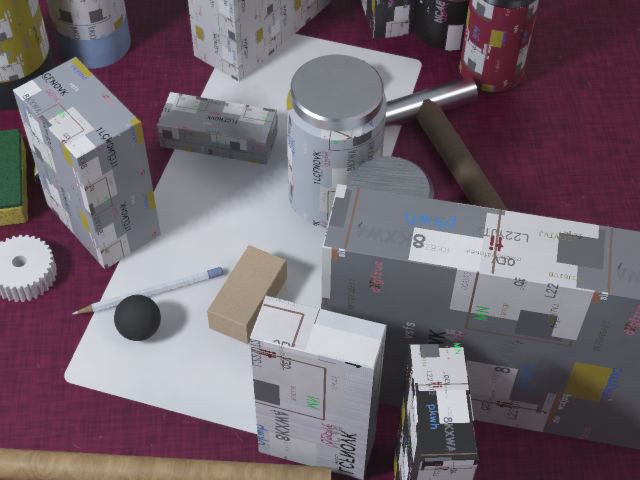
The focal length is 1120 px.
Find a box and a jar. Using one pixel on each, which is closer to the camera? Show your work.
Box: pixel (316, 385), depth ≈ 79.1 cm
Jar: pixel (331, 129), depth ≈ 93.1 cm
Depths: 79.1 < 93.1
Answer: box
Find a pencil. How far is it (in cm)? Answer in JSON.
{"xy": [154, 290], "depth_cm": 99.1}
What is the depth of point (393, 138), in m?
1.110
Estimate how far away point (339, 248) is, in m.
0.772
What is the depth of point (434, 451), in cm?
71.4
